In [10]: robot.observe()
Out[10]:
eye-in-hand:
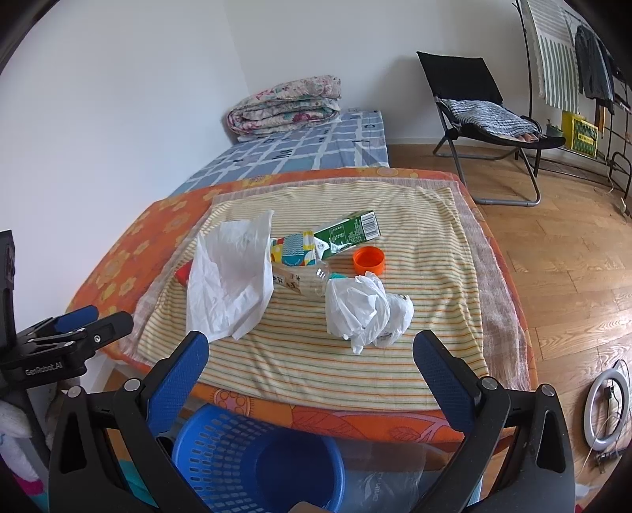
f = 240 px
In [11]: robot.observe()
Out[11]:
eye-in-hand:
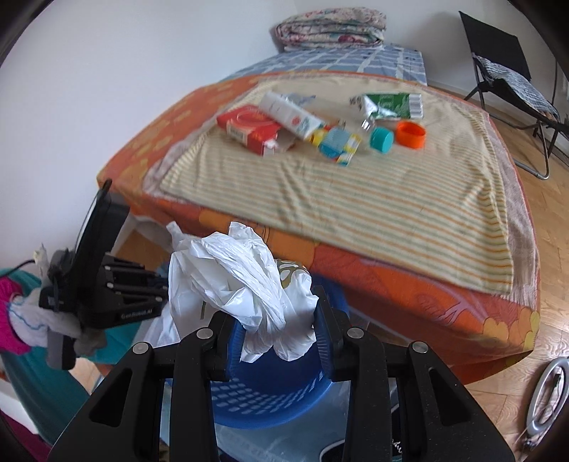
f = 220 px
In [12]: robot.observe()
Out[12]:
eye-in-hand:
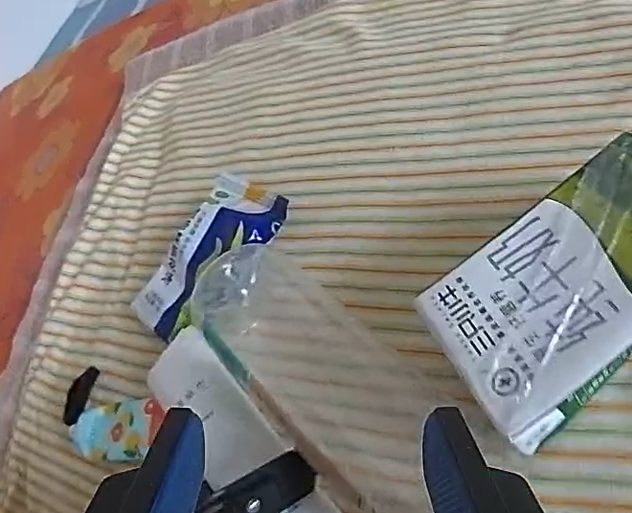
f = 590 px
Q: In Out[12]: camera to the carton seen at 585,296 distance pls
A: 0.176 m.
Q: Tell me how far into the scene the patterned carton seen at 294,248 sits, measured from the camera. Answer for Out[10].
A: About 0.304 m.
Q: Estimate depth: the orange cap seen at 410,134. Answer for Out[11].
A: The orange cap seen at 410,134 sits about 0.262 m away.
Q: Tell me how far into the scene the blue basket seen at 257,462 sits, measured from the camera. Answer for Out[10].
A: The camera is 0.407 m from the blue basket seen at 257,462.
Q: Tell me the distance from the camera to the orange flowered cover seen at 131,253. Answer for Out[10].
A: 0.622 m or so.
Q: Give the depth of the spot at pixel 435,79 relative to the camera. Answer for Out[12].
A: 0.317 m from the camera.
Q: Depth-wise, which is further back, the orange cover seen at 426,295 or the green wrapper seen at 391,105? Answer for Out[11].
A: The green wrapper sits farther back.
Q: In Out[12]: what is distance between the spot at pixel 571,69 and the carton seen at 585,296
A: Estimated: 0.152 m.
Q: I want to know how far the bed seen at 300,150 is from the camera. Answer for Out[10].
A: About 0.972 m from the camera.
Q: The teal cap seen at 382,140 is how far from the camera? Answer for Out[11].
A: Looks like 0.224 m.
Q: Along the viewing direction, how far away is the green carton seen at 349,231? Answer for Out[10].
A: 0.351 m.
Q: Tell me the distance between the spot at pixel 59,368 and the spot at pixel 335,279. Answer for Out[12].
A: It's about 0.205 m.
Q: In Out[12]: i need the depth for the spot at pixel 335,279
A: The spot at pixel 335,279 sits about 0.283 m away.
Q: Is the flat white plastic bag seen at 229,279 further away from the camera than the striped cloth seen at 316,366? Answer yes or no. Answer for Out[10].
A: Yes.
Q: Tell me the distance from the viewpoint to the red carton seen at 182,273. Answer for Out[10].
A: Somewhere near 0.372 m.
